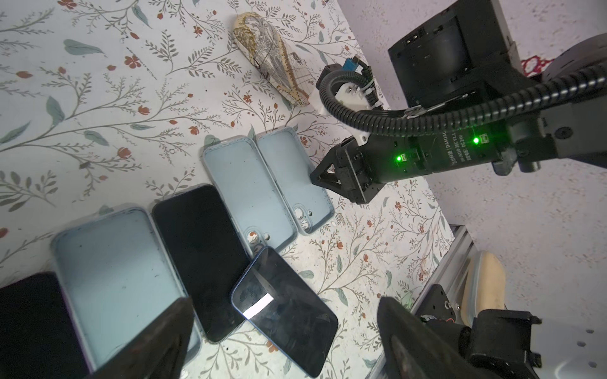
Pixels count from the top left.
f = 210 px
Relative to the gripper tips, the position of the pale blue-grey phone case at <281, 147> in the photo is higher.
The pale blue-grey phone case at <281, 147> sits 250 millimetres from the gripper's fingertips.
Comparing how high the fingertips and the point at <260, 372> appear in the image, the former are higher.
